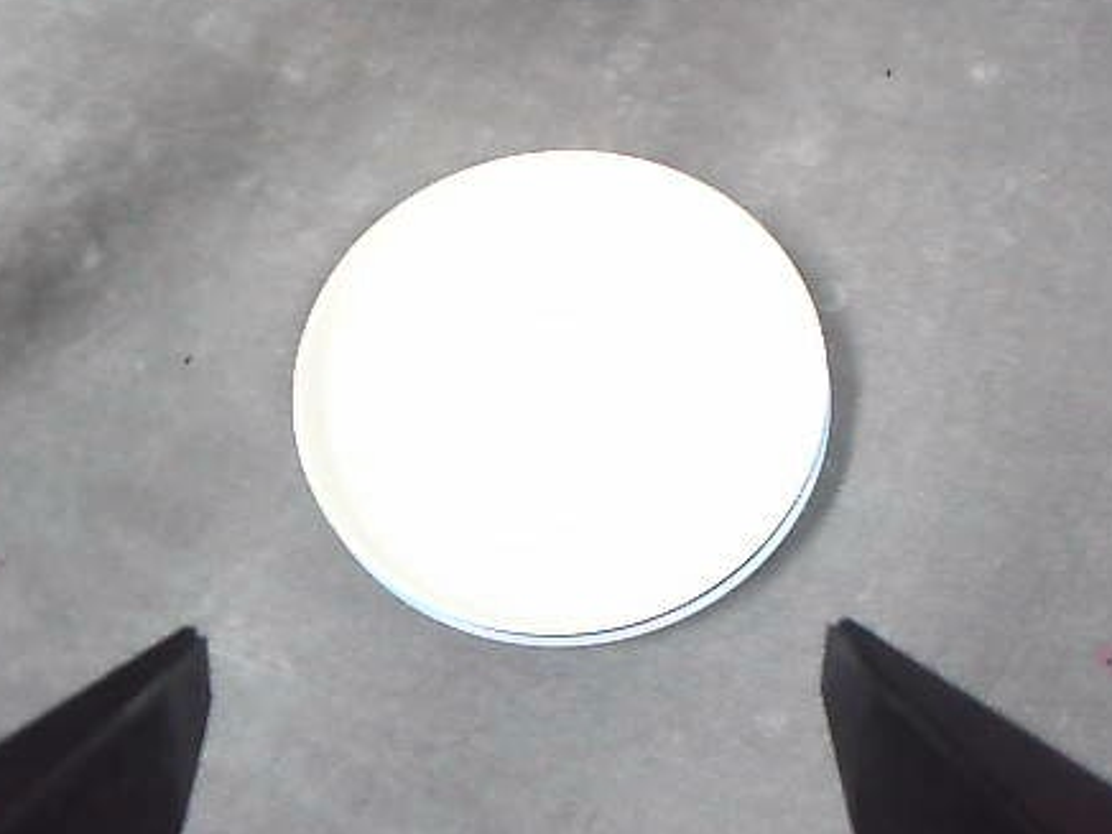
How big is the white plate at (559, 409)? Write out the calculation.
True span ≈ 20.8 cm
Edge pixels: (294, 397), (827, 397)
Span in the image = 827 − 294 = 533 px
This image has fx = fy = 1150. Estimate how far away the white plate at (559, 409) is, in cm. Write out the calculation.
Depth = focal length × true span / span in the image = 1150 × 20.8 / 533 = 44.9 cm
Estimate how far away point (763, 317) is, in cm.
45.9
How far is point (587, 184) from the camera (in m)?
0.49
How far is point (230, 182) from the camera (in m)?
0.55
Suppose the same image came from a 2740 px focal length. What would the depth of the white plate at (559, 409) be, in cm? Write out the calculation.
Depth = focal length × true span / span in the image = 2740 × 20.8 / 533 = 106.9 cm
